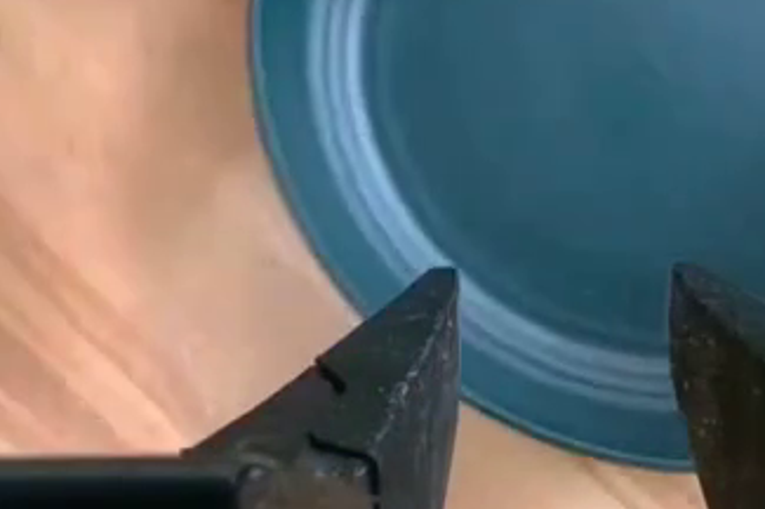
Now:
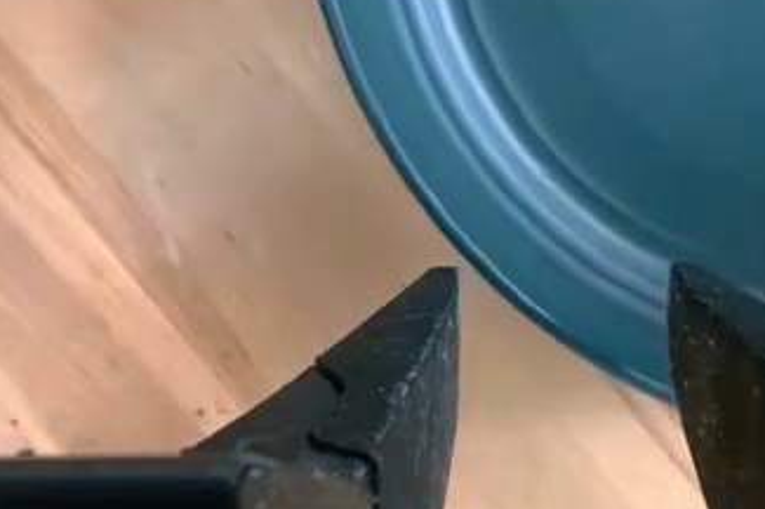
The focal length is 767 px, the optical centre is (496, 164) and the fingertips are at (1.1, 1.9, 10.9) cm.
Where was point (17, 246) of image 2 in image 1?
[91, 422]
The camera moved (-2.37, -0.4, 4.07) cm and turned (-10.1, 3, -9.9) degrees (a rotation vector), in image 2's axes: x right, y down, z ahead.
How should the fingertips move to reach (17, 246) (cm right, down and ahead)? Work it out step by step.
Same point in image 1: (91, 422)
Lens distortion: small
Without the rotation = (91, 422) rotated by (10.1, -3, 9.9) degrees = (26, 209)
Parallax in y = 209 - 246 = -37 px
Pixels from centre = 209 - 164 = 45 px
Depth = (focal length * move down - pixels from centre * move ahead) / parallax = (767 * (-0.4) - 45 * 4.07) / (-37) = (-306.8 - 183.15) / (-37) = -489.95 / (-37) = 13.2 cm
Right of the camera = (x - centre x) * depth / focal length = (17 - 496) * 13.2 / 767 = -8.2 cm
Down from the camera = (y - centre y) * depth / focal length = (246 - 164) * 13.2 / 767 = 1.4 cm
Offset = (right, down, depth) - fingertips = (-8.2, 1.4, 13.2) - (1.1, 1.9, 10.9) = (-9.3, -0.5, 2.3) cm
If I closed now, would that point be between the fingertips? no
